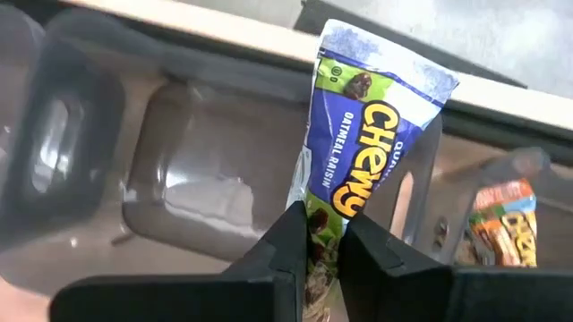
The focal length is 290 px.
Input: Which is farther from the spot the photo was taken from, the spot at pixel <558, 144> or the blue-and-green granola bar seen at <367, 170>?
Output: The spot at pixel <558, 144>.
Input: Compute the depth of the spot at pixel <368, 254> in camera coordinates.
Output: Roughly 66 mm.
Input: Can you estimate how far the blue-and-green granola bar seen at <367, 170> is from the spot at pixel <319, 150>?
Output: Roughly 14 mm.
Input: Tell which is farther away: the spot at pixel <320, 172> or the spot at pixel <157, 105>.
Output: The spot at pixel <157, 105>.
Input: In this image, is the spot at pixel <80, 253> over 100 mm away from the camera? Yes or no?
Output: Yes.
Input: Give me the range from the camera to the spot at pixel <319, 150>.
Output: Roughly 83 mm.
